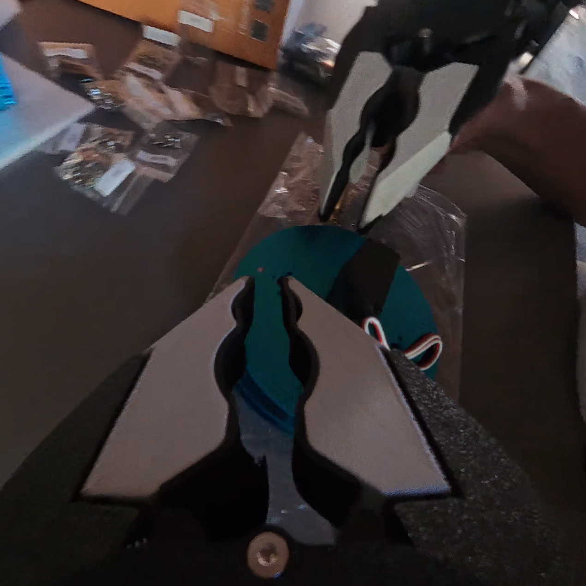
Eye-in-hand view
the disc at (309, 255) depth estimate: 9in
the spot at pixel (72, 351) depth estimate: 7in
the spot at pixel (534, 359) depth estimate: 11in
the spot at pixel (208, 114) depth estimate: 13in
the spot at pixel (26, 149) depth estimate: 10in
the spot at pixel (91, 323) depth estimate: 8in
